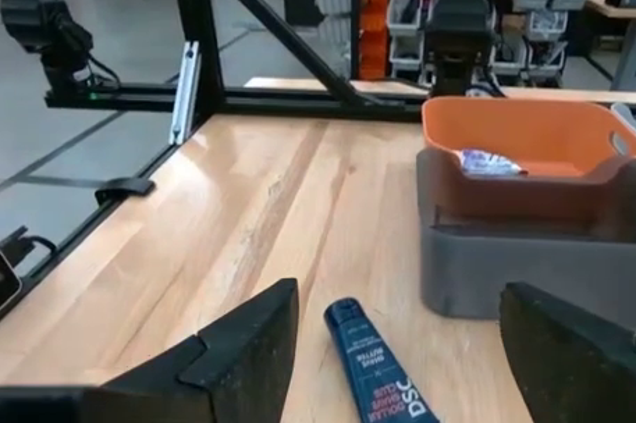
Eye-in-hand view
Q: Advance the TCP 20 centimeters along its approach direction: would it remain short of the dark blue shave-butter tube at (398, 419)?
Options: No | Yes
A: No
Q: can u tell if the dark blue shave-butter tube at (398, 419) is left or right of gripper
Options: right | left
A: right
